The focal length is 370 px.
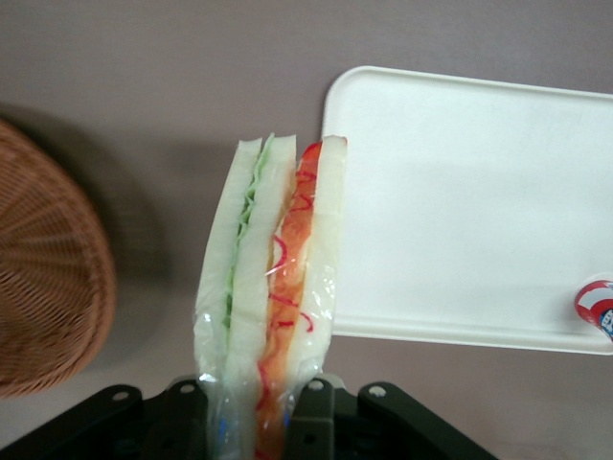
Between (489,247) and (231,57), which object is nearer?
(231,57)

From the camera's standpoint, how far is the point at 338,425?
0.10 m

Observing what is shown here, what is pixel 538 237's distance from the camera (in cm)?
37.3

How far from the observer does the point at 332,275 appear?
0.14 meters

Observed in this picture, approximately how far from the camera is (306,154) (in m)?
0.17

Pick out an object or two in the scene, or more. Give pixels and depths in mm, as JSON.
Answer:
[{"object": "basket", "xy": [44, 278], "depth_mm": 374}, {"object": "sandwich", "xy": [273, 278], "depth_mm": 129}, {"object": "tray", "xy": [460, 202], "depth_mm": 360}]

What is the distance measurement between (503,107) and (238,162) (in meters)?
0.28

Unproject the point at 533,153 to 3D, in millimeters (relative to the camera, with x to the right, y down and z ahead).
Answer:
(209, -76, 344)

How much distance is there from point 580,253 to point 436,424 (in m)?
0.38

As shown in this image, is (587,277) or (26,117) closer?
(26,117)

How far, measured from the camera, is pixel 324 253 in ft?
0.45

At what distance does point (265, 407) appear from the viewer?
10.9 centimetres

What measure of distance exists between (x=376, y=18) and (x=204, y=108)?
166 mm

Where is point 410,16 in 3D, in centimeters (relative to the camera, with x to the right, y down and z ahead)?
(8.4, -18.2, 30.7)

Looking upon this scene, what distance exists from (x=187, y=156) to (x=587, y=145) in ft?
1.22

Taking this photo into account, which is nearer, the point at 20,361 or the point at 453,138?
the point at 453,138

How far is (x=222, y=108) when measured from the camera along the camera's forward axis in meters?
0.33

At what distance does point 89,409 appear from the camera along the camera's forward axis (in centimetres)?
10.0
